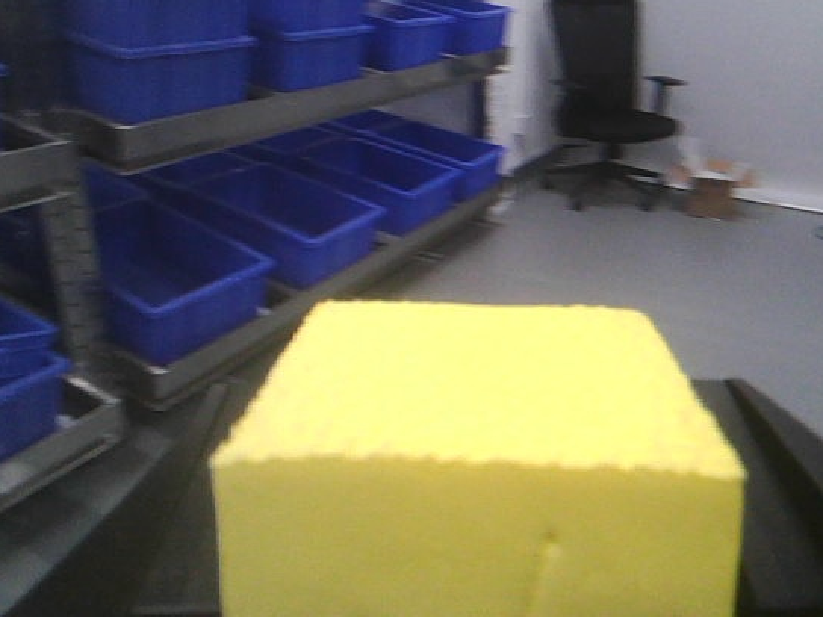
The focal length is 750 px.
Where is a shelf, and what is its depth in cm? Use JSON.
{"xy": [283, 111], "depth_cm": 183.0}
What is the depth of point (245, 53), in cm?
166.1
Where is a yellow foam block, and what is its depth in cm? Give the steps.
Pixel: (478, 452)
Edges: (211, 458), (739, 458)
Span in the image = 739 - 211 = 528 px
True span ≈ 5.2 cm
Depth = focal length × true span / span in the image = 750 × 5.2 / 528 = 7.4 cm
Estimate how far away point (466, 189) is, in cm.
273.5
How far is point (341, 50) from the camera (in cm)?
197.5
